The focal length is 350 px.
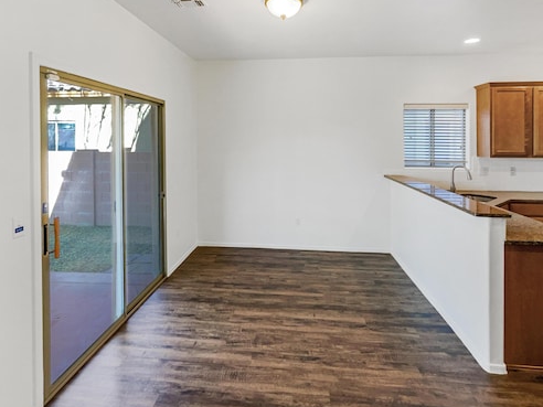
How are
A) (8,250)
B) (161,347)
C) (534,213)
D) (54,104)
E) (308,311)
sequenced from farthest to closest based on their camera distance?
(534,213), (308,311), (161,347), (54,104), (8,250)

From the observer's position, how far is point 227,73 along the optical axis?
5286mm

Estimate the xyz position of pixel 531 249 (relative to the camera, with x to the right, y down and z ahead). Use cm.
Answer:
(179, 31, 243)

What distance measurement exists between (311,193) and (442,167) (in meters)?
1.95

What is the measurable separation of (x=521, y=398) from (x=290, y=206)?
360 cm

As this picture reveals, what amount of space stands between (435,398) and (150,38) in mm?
4050

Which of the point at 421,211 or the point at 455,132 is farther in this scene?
the point at 455,132

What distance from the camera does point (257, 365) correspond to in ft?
8.51

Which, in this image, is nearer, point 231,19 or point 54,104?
point 54,104

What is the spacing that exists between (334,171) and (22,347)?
4.24m

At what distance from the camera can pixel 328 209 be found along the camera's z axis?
534 cm

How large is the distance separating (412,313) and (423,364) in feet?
2.76

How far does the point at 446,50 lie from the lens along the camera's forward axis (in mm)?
4634

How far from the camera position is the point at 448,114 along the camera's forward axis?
5.11 m

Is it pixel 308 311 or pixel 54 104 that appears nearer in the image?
pixel 54 104

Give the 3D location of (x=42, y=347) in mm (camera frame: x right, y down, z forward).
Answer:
(-1409, 886, 2179)

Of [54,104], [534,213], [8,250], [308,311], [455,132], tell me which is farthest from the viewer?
[455,132]

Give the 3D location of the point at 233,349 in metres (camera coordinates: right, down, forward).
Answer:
(-0.30, 1.14, 2.80)

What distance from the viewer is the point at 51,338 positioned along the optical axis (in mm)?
2330

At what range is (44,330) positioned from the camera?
2.20m

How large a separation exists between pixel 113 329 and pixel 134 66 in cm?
242

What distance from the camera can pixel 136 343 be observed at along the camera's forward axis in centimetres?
289

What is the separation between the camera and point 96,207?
286 cm
